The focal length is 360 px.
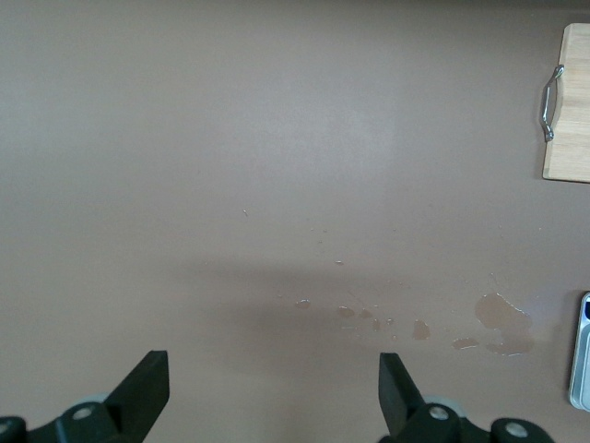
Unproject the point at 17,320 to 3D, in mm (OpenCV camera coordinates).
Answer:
(-508, 172, 641)

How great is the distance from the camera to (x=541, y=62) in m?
0.563

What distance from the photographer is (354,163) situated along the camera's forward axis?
590 millimetres

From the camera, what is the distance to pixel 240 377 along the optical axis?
0.634 meters

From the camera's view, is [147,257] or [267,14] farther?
[147,257]

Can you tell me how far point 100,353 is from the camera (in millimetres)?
640

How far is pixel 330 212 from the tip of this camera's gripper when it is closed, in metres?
0.448

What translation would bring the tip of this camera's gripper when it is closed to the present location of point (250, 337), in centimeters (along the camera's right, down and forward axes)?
(-7.3, 13.4, 46.2)

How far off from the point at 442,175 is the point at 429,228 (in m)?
0.089

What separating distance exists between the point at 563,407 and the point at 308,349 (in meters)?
0.453

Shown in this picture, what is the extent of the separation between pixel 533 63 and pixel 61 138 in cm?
78.8

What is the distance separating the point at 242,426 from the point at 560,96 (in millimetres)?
773

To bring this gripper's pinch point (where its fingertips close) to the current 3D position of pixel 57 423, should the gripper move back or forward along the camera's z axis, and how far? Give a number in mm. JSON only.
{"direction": "back", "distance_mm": 65}

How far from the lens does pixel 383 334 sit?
61.6 centimetres

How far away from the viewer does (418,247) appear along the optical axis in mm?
599

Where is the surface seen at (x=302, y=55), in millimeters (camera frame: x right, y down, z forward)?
(8, -274, 576)

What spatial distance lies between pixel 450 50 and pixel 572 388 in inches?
23.39

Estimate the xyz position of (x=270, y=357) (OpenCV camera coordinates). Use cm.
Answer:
(-4.8, 23.2, 62.8)

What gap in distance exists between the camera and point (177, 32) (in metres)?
0.580

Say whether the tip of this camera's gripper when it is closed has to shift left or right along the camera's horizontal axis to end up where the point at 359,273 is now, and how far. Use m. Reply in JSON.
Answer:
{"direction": "right", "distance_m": 0.116}

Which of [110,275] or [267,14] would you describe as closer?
[267,14]

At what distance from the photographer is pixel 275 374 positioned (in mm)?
631

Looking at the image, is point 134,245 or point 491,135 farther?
point 134,245

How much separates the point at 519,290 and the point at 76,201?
77.3cm

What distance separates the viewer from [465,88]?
57.1 centimetres
